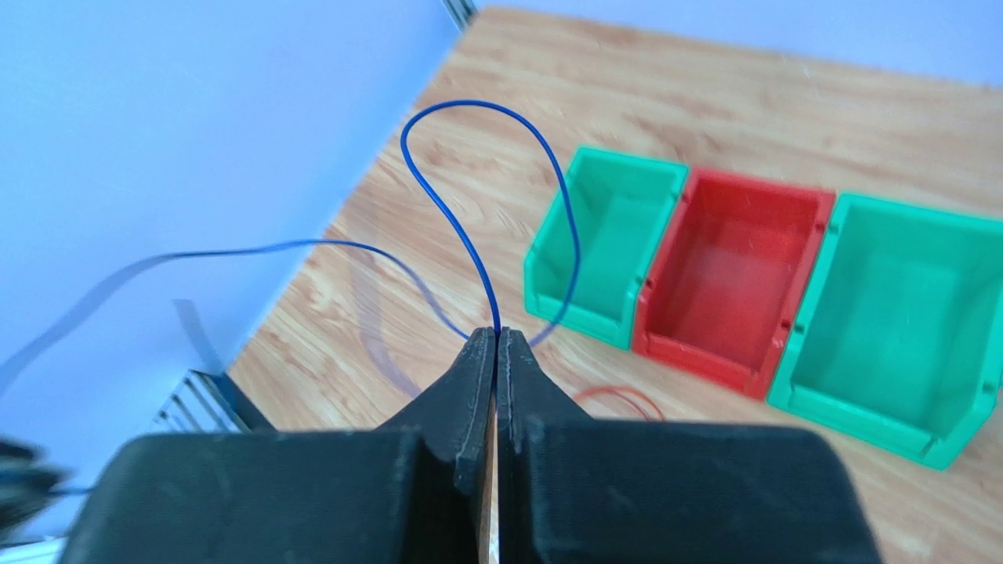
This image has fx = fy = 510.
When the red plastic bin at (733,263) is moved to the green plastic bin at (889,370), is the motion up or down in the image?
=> down
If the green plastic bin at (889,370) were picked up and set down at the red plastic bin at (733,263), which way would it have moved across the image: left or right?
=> left
